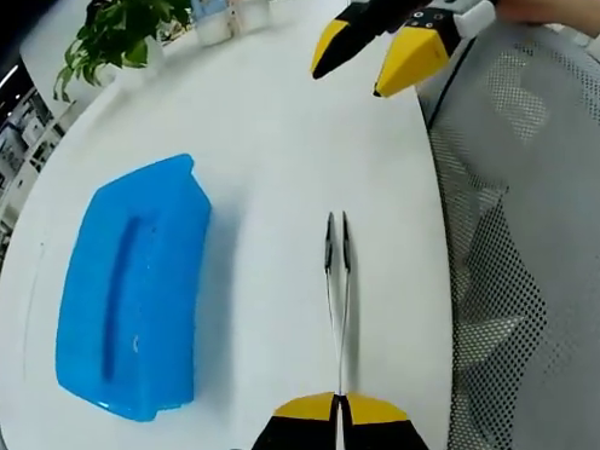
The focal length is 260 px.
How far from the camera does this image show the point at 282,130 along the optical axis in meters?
0.244

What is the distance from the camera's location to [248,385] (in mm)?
130

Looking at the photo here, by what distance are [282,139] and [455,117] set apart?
6.67 inches

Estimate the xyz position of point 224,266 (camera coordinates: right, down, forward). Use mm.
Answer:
(-55, 28, 175)

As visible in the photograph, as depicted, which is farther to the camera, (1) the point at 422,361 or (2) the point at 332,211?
(2) the point at 332,211

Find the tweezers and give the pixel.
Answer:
(346, 253)

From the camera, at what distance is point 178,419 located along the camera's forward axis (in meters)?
0.123

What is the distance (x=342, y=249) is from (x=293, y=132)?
5.34 inches

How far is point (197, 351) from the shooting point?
147 mm

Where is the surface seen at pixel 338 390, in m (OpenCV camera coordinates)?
(0.019, 0.092, 0.120)

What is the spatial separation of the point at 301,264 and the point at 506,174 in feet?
0.575

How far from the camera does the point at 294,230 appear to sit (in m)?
0.179

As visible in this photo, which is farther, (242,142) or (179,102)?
(179,102)

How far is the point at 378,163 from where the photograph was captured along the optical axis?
20.0 cm

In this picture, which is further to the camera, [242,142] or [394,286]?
[242,142]

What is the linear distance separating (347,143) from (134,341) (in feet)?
0.795

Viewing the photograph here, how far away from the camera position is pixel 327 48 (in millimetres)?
143

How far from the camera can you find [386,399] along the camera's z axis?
0.365 ft
